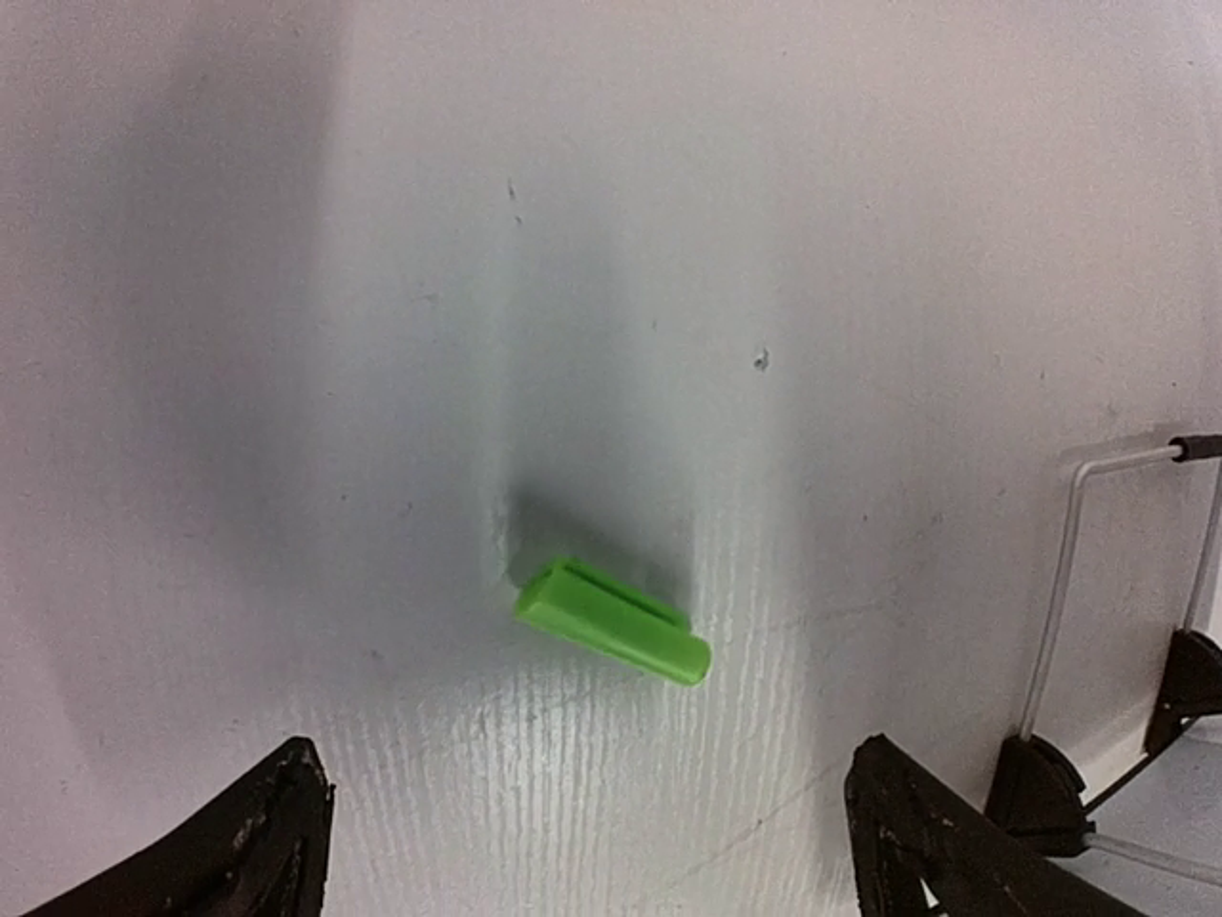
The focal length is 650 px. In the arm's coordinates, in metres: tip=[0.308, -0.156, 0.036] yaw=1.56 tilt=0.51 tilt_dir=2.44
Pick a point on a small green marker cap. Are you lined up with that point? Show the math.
Small green marker cap: pixel (611, 619)
Going straight down, the gripper lands at: (537, 686)
Offset right in the picture: about 0.012 m
Offset up in the picture: about 0.017 m
Picture right, in the arm's axes = (cos(yaw), sin(yaw)) = (cos(1.56), sin(1.56)) = (0.011, 1.000)
Picture up, in the arm's axes = (-sin(yaw), cos(yaw)) = (-1.000, 0.011)
Move = offset right * picture right + offset up * picture up = 0.012 * (0.011, 1.000) + 0.017 * (-1.000, 0.011) = (-0.017, 0.012) m
Target = tip + move = (0.308, -0.156) + (-0.017, 0.012) = (0.291, -0.144) m
Distance to move = sqrt((-0.017)^2 + 0.012^2) = 0.021 m
Lined up (within 0.02 m)? 0.021 >= 0.02, so no
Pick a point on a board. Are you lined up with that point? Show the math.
Board: pixel (1137, 612)
Going straight down, the gripper lands at: (537, 686)
Offset right in the picture: about 0.259 m
Offset up in the picture: about -0.028 m (measured in the arm's xy plane; from this camera angle, the point appears above the landing spot)
Picture right, in the arm's axes = (cos(yaw), sin(yaw)) = (cos(1.56), sin(1.56)) = (0.011, 1.000)
Picture up, in the arm's axes = (-sin(yaw), cos(yaw)) = (-1.000, 0.011)
Move = offset right * picture right + offset up * picture up = 0.259 * (0.011, 1.000) + (-0.028) * (-1.000, 0.011) = (0.031, 0.259) m
Target = tip + move = (0.308, -0.156) + (0.031, 0.259) = (0.339, 0.103) m
Distance to move = sqrt(0.031^2 + 0.259^2) = 0.261 m
Lined up (within 0.02 m)? 0.261 >= 0.02, so no
